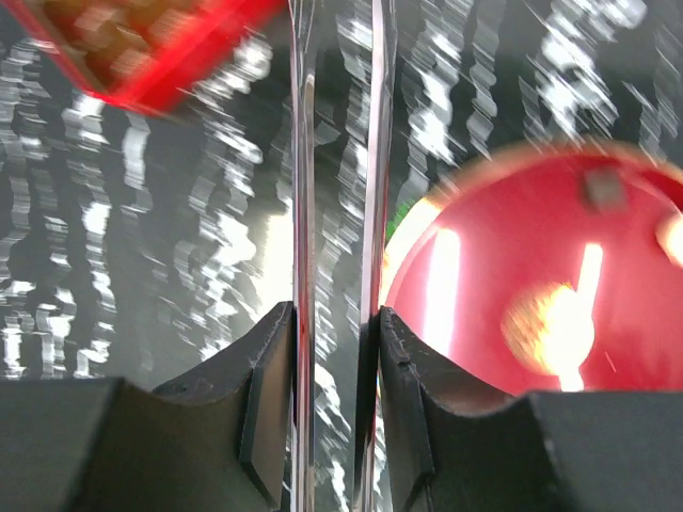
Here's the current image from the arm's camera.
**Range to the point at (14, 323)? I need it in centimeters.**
Roughly 39 cm from the viewpoint.

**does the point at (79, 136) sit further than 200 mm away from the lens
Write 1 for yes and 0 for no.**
1

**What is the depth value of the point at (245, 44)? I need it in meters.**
The camera is 0.33 m from the point at (245, 44).

